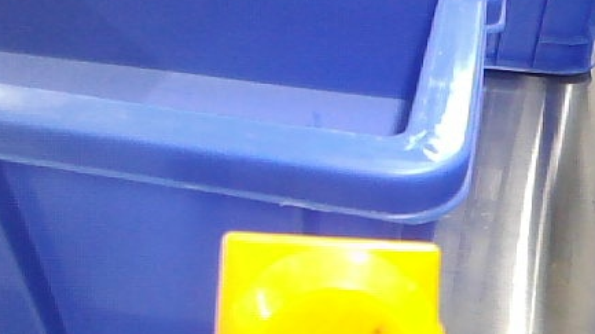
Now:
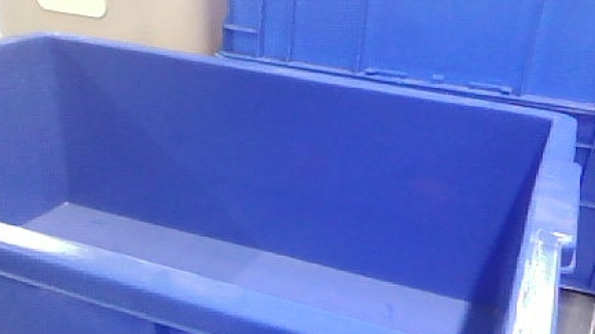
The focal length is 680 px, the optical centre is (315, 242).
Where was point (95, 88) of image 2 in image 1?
out of view
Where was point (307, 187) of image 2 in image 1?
out of view
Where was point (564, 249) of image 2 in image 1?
[490, 1]
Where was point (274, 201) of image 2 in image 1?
[169, 9]
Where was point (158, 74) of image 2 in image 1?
out of view
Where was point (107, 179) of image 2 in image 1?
out of view
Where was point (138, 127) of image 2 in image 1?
out of view
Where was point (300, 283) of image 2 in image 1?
[214, 102]
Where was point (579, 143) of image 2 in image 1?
out of view
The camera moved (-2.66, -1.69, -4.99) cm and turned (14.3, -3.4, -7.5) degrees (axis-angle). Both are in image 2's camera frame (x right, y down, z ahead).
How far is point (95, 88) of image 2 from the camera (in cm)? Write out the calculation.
Same point in image 1: out of view, so can't triangulate
Depth by eye ≈ 62.6 cm
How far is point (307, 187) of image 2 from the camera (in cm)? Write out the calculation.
Same point in image 1: out of view, so can't triangulate
Depth by eye ≈ 58.6 cm
